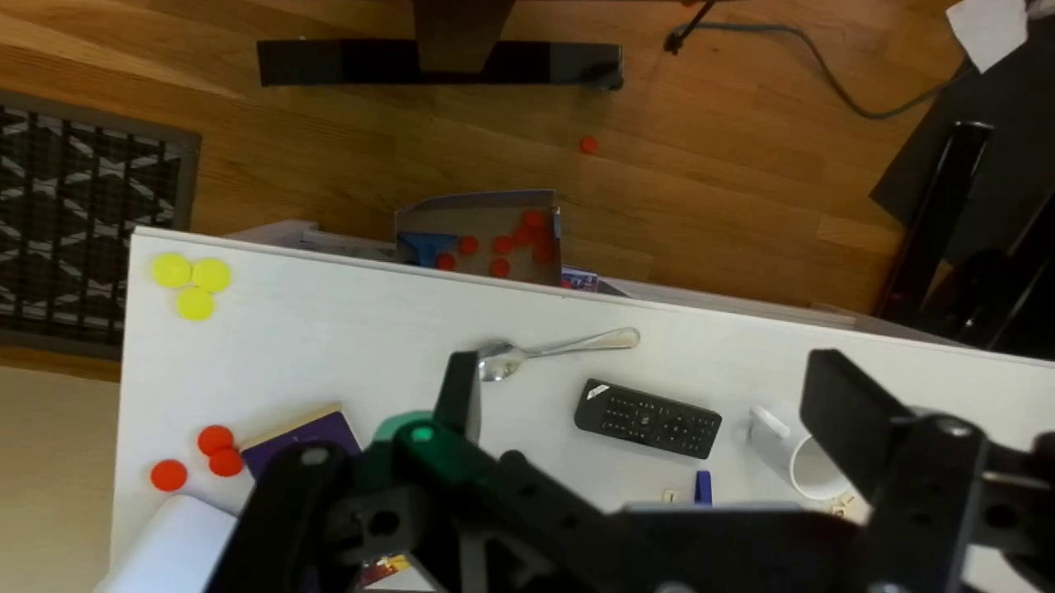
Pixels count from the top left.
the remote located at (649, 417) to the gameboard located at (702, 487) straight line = 12.2 centimetres
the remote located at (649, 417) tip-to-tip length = 15.8 centimetres
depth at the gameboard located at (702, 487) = 69.9 centimetres
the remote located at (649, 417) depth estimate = 65.4 centimetres
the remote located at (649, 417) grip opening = 5.7 centimetres
